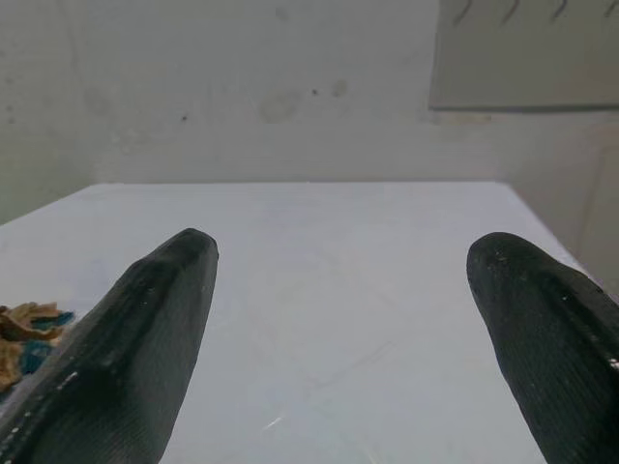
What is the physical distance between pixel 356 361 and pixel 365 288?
9.6cm

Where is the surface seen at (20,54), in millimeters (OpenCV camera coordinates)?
(-592, -360, 806)

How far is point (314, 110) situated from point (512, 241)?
24.42 inches

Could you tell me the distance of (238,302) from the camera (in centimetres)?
35.0

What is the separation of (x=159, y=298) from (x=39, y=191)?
983 mm

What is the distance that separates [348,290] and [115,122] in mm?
681

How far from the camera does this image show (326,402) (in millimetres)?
242

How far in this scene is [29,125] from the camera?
0.83 metres

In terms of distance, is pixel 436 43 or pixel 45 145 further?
pixel 45 145

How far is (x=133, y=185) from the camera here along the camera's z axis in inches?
32.23

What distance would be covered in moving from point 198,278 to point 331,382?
19.7cm

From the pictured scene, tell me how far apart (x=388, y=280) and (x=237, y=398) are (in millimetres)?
184

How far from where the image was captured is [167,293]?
0.230 feet

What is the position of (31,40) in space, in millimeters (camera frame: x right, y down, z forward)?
(-565, -386, 798)

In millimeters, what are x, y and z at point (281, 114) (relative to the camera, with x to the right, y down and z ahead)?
(-47, -204, 698)

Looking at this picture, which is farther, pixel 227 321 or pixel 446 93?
pixel 446 93

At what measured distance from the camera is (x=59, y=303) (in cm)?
35.3

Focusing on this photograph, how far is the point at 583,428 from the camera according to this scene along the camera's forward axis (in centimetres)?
6.2

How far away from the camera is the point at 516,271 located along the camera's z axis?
0.08 meters

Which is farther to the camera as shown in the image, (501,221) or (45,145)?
(45,145)

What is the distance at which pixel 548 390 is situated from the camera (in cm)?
7.0

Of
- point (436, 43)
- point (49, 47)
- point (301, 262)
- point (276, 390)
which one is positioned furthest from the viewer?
point (49, 47)

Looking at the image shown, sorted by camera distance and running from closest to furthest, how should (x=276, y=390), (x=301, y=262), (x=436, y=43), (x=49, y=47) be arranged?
(x=276, y=390), (x=301, y=262), (x=436, y=43), (x=49, y=47)
